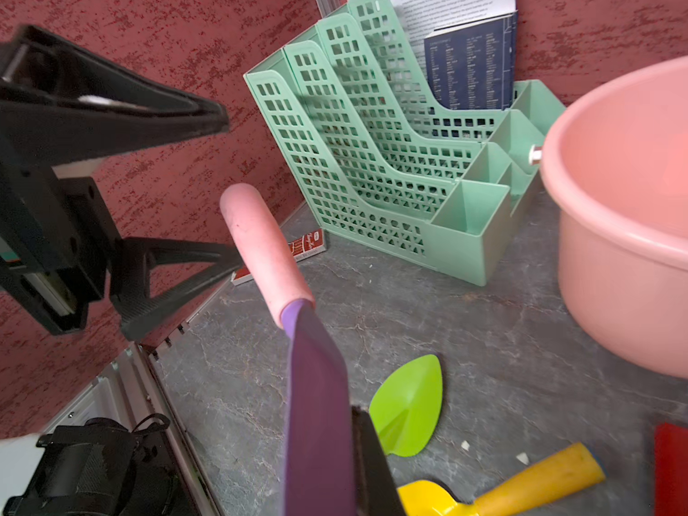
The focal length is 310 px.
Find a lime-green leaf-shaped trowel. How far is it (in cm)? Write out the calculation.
Pixel: (407, 401)
Endpoints: (372, 399), (440, 409)
Size in the image = √((440 - 372)² + (409 - 399)²) = 69 px
Real size ≈ 7.4 cm
Depth = focal length · real size / size in the image = 310 · 7.4 / 69 = 33.2 cm
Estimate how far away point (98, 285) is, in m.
0.175
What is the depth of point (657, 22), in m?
0.386
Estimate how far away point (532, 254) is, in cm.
40.0
